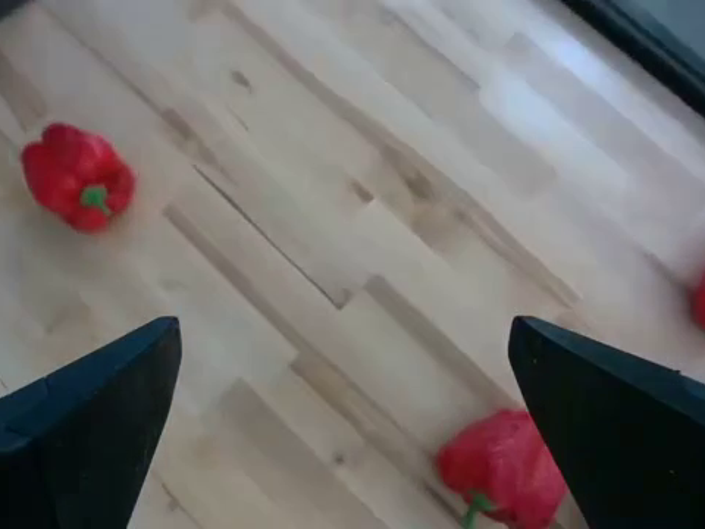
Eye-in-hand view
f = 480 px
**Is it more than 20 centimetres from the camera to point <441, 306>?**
Yes.

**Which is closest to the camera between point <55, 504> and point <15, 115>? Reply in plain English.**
Point <55, 504>.

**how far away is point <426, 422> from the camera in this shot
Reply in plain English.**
It's about 36.0 centimetres away.

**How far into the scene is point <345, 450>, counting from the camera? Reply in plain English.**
I'd estimate 34.7 centimetres.

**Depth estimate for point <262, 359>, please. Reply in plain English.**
Around 35.3 centimetres.

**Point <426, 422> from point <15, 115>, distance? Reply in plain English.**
They're about 40.9 centimetres apart.

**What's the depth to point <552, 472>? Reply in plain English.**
The camera is 31.5 centimetres from point <552, 472>.

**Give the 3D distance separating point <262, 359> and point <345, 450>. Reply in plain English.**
Somewhere around 9.0 centimetres.

